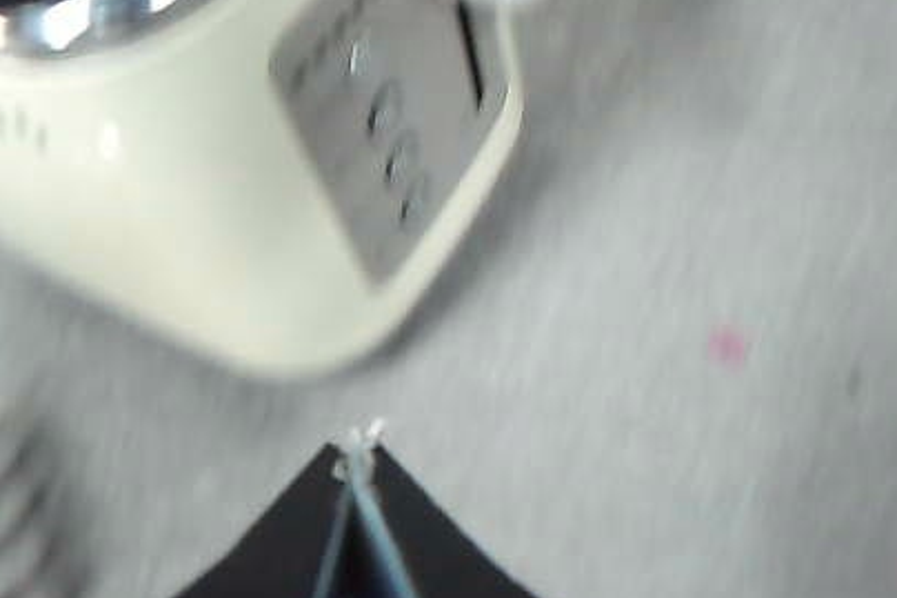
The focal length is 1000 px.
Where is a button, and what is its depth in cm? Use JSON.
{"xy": [387, 110], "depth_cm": 26.3}
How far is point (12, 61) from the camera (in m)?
0.20
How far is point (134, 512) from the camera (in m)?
0.34
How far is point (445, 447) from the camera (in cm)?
32.8
